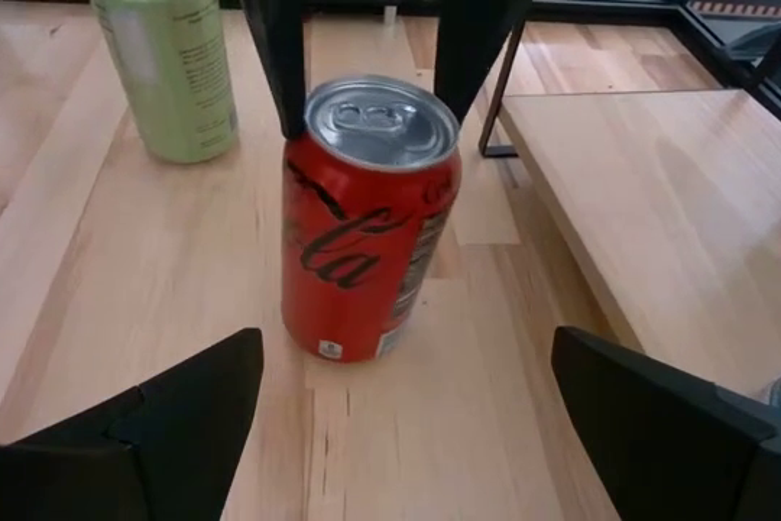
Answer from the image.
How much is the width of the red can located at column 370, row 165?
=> 59mm.
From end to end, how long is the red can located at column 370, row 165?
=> 126mm.
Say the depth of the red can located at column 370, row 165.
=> 148mm.
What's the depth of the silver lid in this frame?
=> 162mm.
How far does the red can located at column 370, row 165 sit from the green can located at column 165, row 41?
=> 175mm.
